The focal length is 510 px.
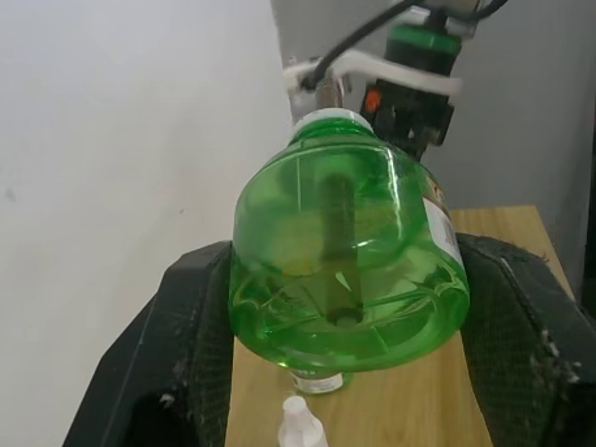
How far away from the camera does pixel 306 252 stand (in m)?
0.08

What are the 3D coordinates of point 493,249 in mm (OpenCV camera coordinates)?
(34, 5, 89)

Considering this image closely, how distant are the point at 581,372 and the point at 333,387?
299 mm

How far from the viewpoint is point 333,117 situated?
0.11m

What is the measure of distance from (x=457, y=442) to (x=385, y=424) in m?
0.04

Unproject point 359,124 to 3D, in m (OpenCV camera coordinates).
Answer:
(0.013, -0.022, 0.112)

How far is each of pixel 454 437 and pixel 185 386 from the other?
28.6 cm

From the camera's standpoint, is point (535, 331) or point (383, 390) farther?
point (383, 390)

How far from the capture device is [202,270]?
9.0 cm

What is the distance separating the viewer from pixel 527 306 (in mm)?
71

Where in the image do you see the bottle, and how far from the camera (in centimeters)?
[345,256], 8.1 centimeters

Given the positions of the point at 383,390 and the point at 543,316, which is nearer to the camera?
the point at 543,316

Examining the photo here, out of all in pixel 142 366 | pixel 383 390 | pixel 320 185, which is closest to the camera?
pixel 142 366

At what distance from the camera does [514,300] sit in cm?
7.4

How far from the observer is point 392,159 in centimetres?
9.3

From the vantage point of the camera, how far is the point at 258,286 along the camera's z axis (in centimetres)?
8.7

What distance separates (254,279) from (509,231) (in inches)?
17.08

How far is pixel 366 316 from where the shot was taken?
0.09 m
